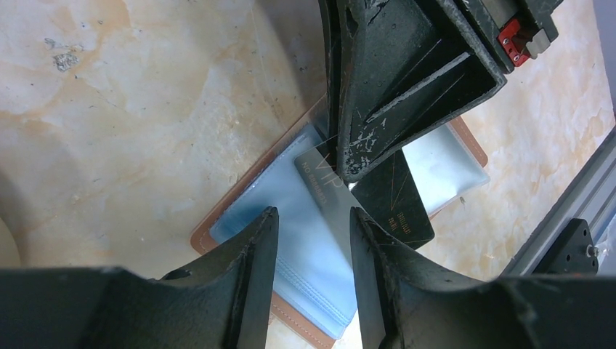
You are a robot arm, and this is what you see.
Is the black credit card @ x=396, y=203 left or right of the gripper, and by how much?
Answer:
1.8 in right.
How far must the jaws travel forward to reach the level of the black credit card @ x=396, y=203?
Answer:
Around 0.7 in forward.
